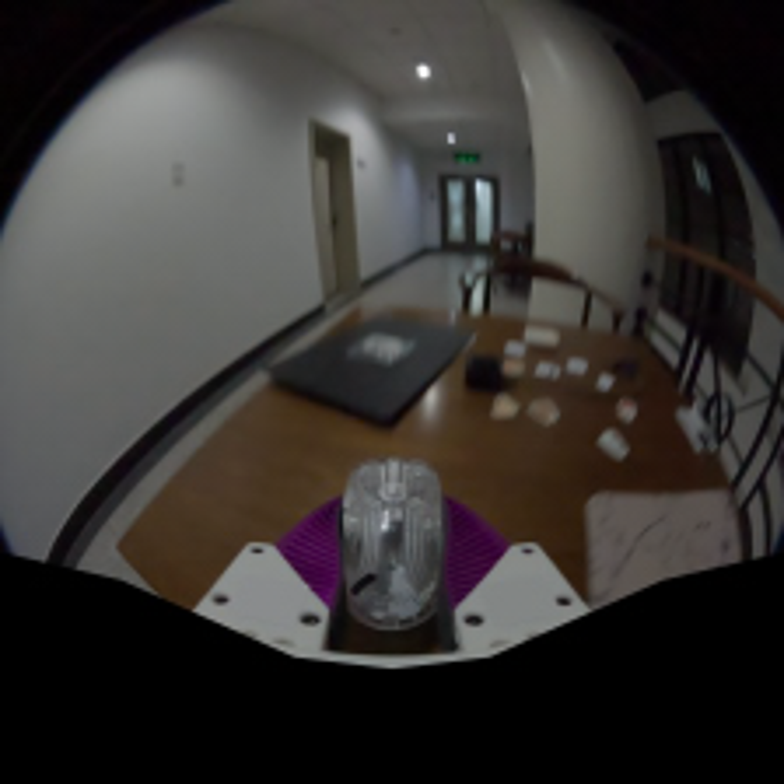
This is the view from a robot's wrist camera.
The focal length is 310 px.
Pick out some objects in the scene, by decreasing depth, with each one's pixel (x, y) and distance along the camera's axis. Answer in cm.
1. wooden chair: [526, 271], 117.6 cm
2. small beige object: [512, 369], 44.8 cm
3. black laptop: [376, 369], 44.3 cm
4. small black box: [628, 369], 42.7 cm
5. small black box: [481, 372], 39.5 cm
6. small beige object: [502, 407], 36.7 cm
7. small beige object: [540, 411], 35.6 cm

